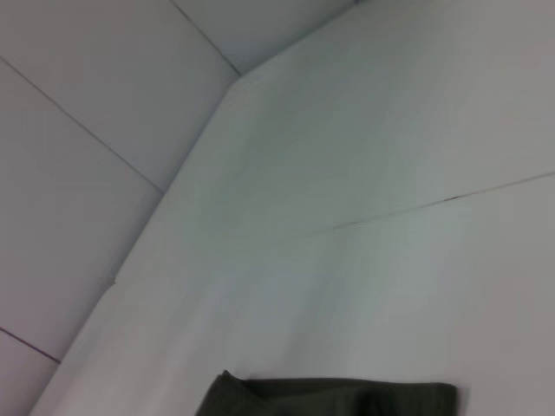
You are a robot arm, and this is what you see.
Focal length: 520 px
The spot at pixel (500, 65) closer than the spot at pixel (45, 35)? Yes.
Report the depth value at the spot at pixel (420, 199). Roughly is fine. 50 cm.
How far is the spot at pixel (45, 35) to the spot at pixel (430, 133)? Roughly is fine. 79 cm.
Does the spot at pixel (430, 133) appear deeper in the image than the spot at pixel (183, 26)? No.
Check which of the spot at pixel (214, 148) and the spot at pixel (209, 226) is farther from the camera. The spot at pixel (214, 148).
Tell me how far it is between the spot at pixel (214, 148) and the spot at pixel (183, 26). Roughly is fine. 34 cm.
what's the real distance the spot at pixel (500, 65) to the spot at pixel (420, 199)
Roughly is fine. 18 cm.
